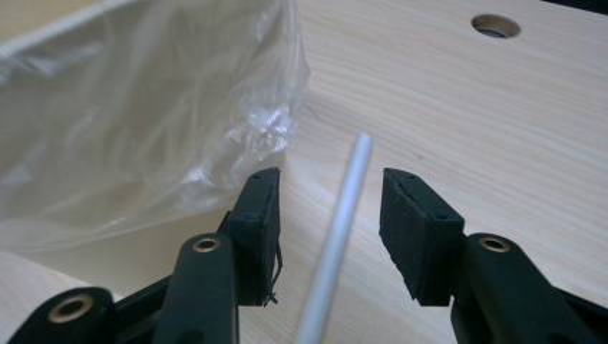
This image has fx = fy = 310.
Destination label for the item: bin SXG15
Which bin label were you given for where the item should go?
The item should go to bin SXG15.
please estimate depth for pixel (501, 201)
around 204 mm
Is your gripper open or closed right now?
My gripper is open, with a clear gap between its two black fingers.
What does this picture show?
It shows my black gripper fingers on either side of a slim white rod on a light wood-grain surface, next to a container lined with clear plastic.
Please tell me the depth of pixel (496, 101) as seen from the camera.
around 261 mm
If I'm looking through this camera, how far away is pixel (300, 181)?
around 217 mm
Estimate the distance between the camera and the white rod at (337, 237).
around 192 mm
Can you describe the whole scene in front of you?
I see a pale wood-grain surface with a thin white rod lying on it between my two black gripper fingers. On the left is a light-coloured container lined with a translucent plastic bag. Near the top right there is a round hole in the surface.
